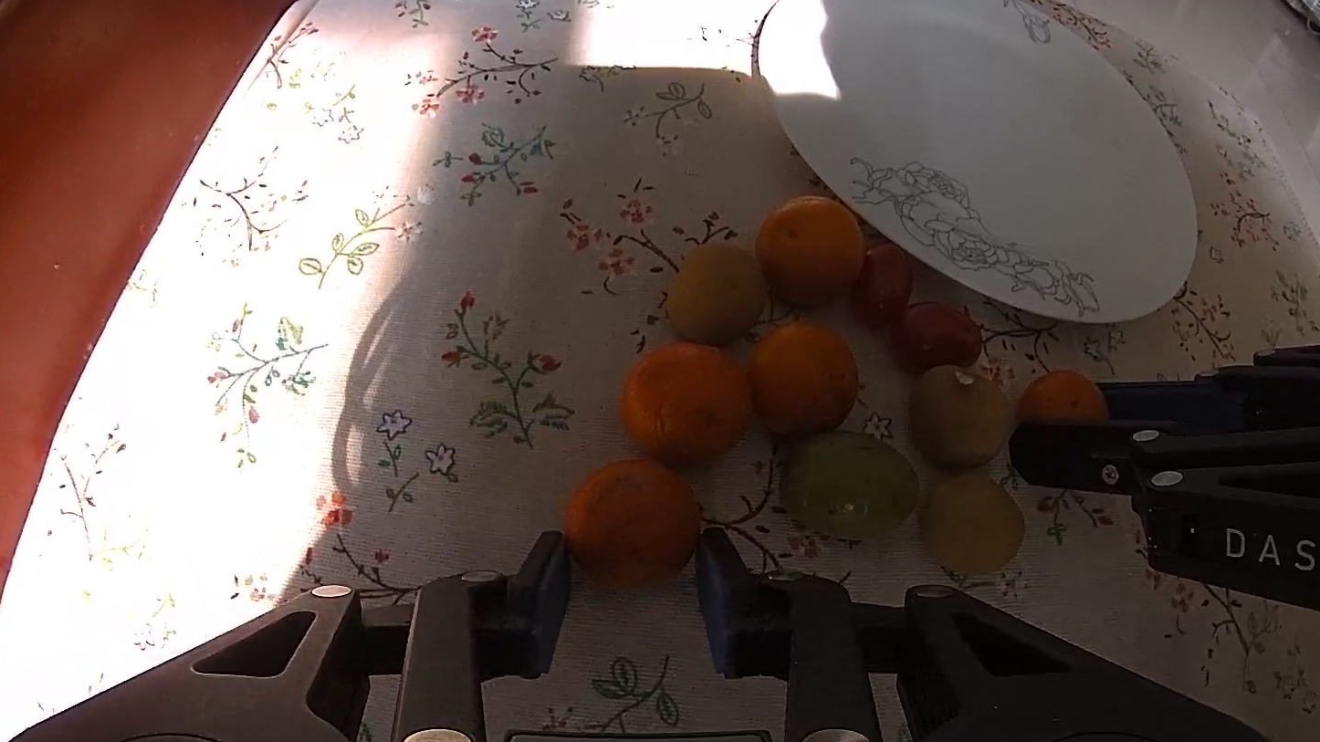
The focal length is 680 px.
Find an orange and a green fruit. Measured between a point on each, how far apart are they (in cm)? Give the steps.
Orange: at (633, 522), depth ≈ 15.4 cm
Green fruit: at (853, 484), depth ≈ 16.0 cm
Gap in the image plane ≈ 5.4 cm
Depth gap = 16.0 - 15.4 = 0.6 cm
Total distance = √(gap in the image plane² + depth gap²) = √(5.4² + 0.6²) = 5.4 cm
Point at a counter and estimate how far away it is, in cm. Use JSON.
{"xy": [455, 301], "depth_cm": 20.5}
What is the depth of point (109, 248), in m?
0.200
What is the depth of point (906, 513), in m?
0.163
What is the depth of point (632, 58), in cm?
25.4
